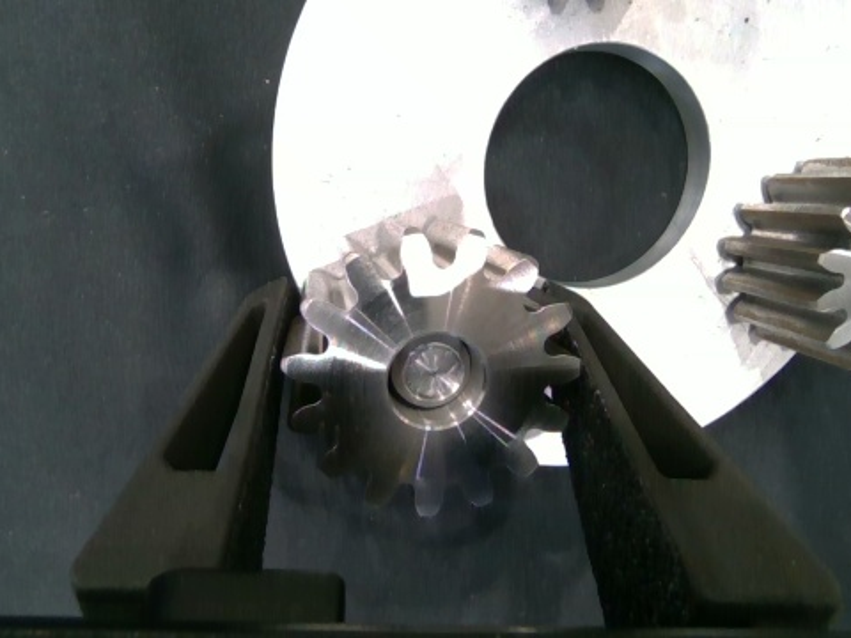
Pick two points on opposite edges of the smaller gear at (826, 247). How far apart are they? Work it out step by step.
Real size: about 4.3 cm
Edge pixels: (826, 160), (826, 360)
Size in the image = 360 - 160 = 200 px
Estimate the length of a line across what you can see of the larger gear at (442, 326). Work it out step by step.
Real size: about 4.5 cm
Edge pixels: (395, 491), (470, 232)
Size in the image = sqrt((470 - 395)^2 + (491 - 232)^2) = 270 px
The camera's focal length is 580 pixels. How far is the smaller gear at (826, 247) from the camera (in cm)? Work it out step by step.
Distance = focal length * real size / size in the image = 580 * 4.3 / 200 = 12.5 cm
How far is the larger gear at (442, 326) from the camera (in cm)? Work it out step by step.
Distance = focal length * real size / size in the image = 580 * 4.5 / 270 = 9.7 cm
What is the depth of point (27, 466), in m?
0.132
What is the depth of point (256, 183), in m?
0.124
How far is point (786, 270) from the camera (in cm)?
12.4
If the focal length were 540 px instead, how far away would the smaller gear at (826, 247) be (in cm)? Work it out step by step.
Distance = focal length * real size / size in the image = 540 * 4.3 / 200 = 11.6 cm
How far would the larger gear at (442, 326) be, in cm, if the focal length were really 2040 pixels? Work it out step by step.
Distance = focal length * real size / size in the image = 2040 * 4.5 / 270 = 34.0 cm
